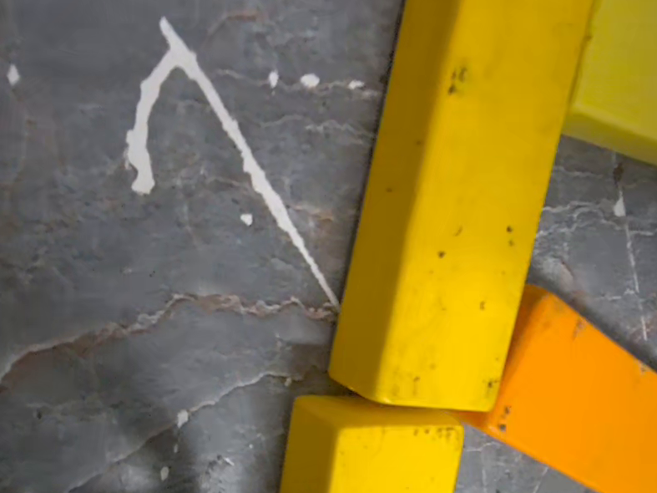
The nearer to the camera, of point <179, 69> and the slanted orange bar seen at <614, 417>, is point <179, 69>.
Between the slanted orange bar seen at <614, 417> and point <155, 160>, the distance is 0.11 meters.
The photo places point <503, 414> at a depth of 0.12 meters.
In camera coordinates, point <411, 300> has a depth of 0.10 meters.
Of point <639, 141> and point <155, 160>, the shallower in depth is point <155, 160>.
Point <247, 186> lies at roughly 0.10 meters from the camera.
